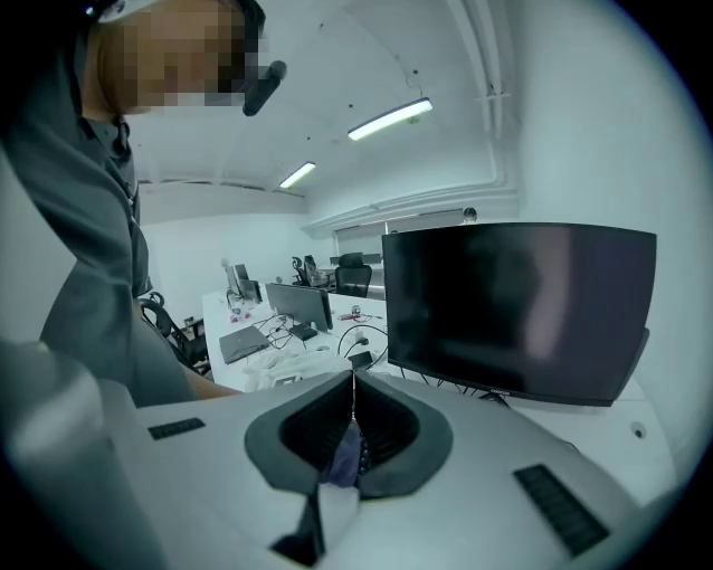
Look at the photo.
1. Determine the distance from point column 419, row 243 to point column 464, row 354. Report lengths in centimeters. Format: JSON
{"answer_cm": 27.1}
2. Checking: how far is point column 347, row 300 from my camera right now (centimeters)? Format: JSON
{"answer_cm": 141.9}
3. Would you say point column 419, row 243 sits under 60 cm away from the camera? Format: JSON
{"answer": true}
